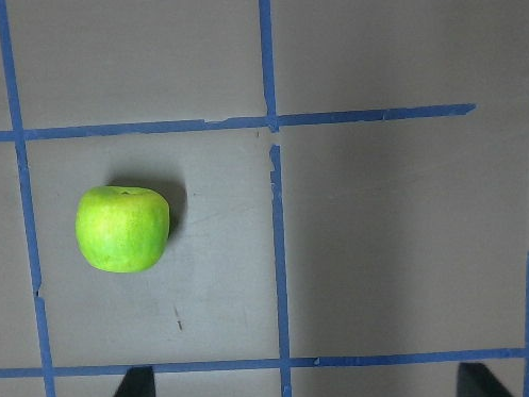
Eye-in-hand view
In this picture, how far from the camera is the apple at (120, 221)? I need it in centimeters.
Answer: About 39.8 centimeters
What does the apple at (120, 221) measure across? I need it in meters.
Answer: About 0.075 meters
